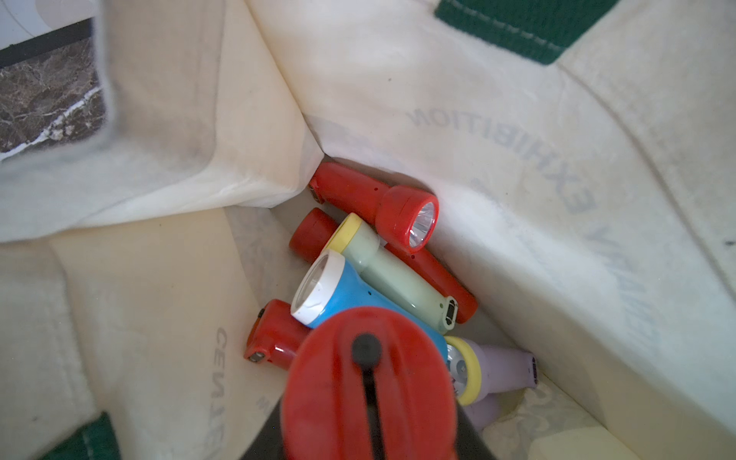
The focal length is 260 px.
**Question:** Should the TCP slide left or right to align with the blue flashlight?
a. right b. left
**Answer:** b

**Question:** If the gripper moves 0.14 metres in the direction it points, is it still short of the blue flashlight, or not?
a. No b. Yes
**Answer:** a

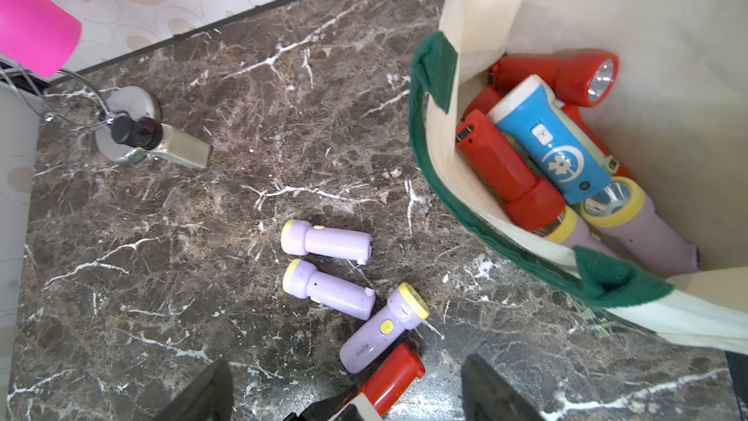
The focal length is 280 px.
**Question:** Should the TCP slide left or right to align with the lilac flashlight seen at x=404, y=311?
a. left b. right
**Answer:** b

**Question:** If the gripper moves 0.1 metres in the direction it points, is it still short of the lilac flashlight seen at x=404, y=311, or not?
a. No b. Yes
**Answer:** b

